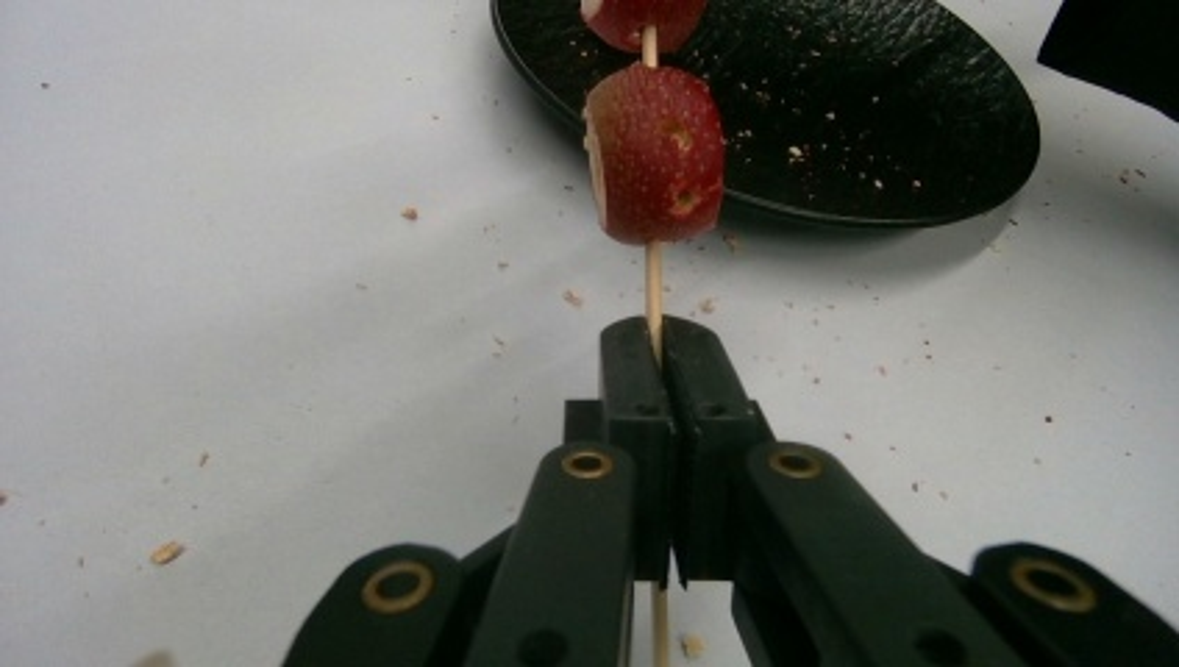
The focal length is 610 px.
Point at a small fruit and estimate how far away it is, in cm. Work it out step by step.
Position in the image: (652, 118)
Opposite edges: (653, 68), (653, 240)
Size in the image = 240 − 68 = 172 px
True size ≈ 2.7 cm
Depth = focal length × true size / size in the image = 610 × 2.7 / 172 = 9.6 cm
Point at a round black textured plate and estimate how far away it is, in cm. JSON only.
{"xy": [882, 132], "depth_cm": 22.4}
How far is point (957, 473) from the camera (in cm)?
15.3
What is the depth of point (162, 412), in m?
0.13
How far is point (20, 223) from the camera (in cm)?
15.3
